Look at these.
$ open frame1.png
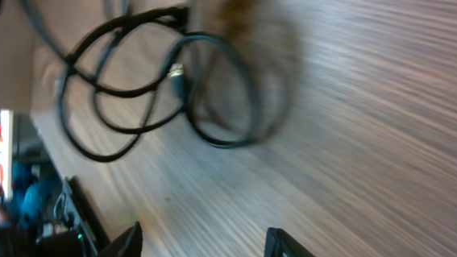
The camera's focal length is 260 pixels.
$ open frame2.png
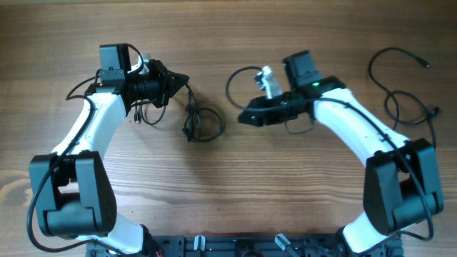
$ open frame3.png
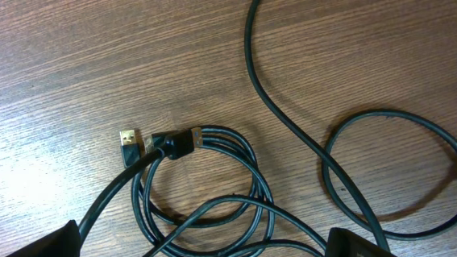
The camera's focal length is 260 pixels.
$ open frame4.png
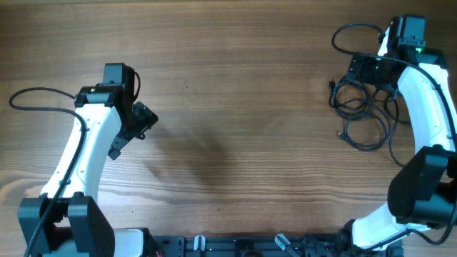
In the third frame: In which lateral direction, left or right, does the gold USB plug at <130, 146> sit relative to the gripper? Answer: left
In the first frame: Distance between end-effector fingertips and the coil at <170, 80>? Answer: 8.4 inches
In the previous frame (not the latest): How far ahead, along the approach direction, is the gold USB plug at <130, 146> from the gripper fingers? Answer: 4.9 inches
